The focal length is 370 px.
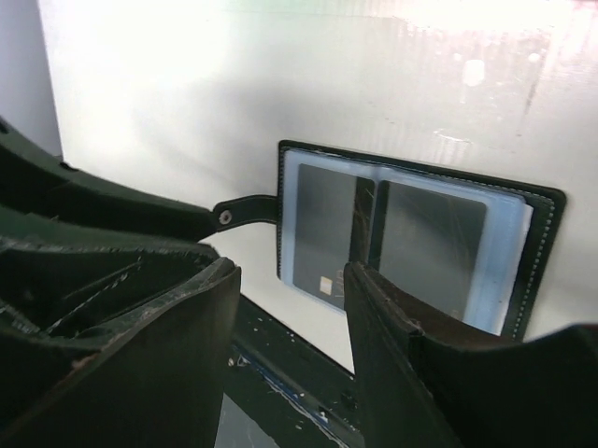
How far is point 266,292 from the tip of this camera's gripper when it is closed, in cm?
15.2

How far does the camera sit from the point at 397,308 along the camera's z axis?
0.295 feet

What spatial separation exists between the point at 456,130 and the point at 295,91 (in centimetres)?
10.0

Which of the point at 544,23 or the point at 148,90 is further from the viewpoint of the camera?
the point at 148,90

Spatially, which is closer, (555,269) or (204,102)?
(555,269)

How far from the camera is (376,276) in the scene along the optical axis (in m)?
0.117

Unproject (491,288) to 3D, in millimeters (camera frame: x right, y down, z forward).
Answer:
(88, 31, 165)

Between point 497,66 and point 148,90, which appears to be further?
point 148,90

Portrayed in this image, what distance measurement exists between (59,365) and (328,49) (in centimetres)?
19.9

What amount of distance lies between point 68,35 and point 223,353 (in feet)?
1.556

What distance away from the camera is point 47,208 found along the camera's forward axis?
6.97 inches

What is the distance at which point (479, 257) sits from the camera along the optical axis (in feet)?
0.540

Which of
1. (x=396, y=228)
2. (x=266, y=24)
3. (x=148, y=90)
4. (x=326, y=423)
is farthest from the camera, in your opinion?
(x=148, y=90)

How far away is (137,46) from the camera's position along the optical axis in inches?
13.02

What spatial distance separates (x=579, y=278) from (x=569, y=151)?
0.052 m

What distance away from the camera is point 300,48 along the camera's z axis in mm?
213

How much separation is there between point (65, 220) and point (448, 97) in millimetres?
194

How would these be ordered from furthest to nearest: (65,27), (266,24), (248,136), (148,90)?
(65,27) > (148,90) > (248,136) > (266,24)

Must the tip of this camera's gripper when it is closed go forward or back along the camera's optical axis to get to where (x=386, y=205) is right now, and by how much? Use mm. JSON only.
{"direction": "forward", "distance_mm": 42}

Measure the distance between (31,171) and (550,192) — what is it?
22.6 centimetres

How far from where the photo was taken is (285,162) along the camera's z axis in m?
0.235

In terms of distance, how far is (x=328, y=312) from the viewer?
25.3 cm

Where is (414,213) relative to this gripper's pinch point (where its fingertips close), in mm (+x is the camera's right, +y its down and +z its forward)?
(61, -23, 32)

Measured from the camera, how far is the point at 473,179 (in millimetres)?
166

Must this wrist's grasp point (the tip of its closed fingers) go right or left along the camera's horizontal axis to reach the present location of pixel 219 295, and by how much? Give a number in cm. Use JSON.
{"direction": "left", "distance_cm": 2.1}

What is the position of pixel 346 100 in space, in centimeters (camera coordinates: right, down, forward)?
(2.7, -6.7, 20.2)

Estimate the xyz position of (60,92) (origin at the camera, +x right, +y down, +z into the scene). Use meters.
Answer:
(-0.319, -0.174, 0.490)
